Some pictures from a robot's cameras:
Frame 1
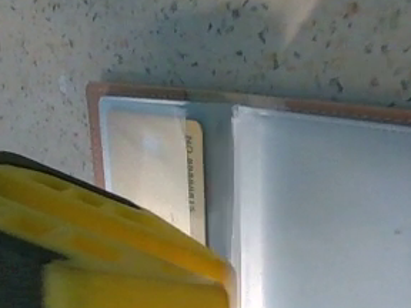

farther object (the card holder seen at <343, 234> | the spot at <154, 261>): The card holder seen at <343, 234>
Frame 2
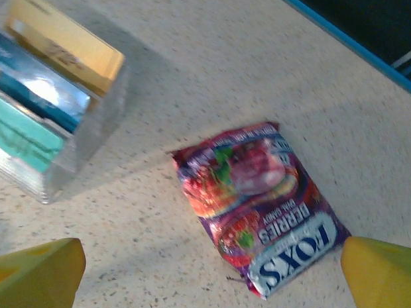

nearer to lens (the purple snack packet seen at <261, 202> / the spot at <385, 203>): The purple snack packet seen at <261, 202>
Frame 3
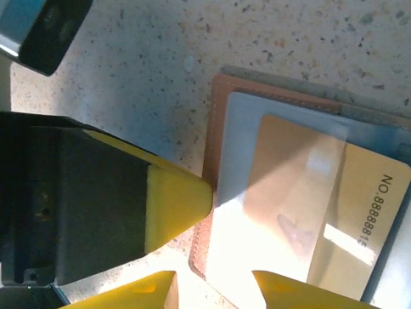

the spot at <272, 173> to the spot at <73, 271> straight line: 3 in
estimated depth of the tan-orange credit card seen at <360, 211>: 4 in
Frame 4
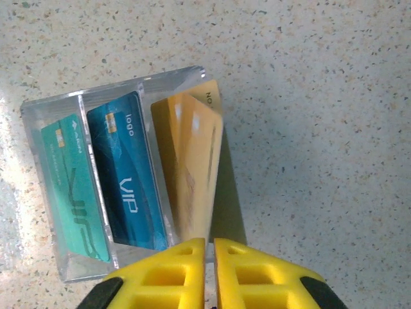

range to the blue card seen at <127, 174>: 6 in
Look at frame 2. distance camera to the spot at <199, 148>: 9 in
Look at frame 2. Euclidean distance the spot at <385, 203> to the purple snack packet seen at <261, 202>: 7 in
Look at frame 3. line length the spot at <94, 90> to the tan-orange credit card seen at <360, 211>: 8 in
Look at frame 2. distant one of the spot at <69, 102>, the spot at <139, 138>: The spot at <139, 138>
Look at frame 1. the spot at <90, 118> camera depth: 9 in
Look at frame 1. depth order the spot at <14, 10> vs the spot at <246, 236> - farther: The spot at <14, 10>
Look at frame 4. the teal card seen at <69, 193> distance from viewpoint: 6 in
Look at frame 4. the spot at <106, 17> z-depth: 7 in
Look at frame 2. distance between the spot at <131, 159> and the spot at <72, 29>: 4 in
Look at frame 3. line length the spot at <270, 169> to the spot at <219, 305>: 3 in
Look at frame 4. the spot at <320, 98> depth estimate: 8 in
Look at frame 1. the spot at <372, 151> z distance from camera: 5 in
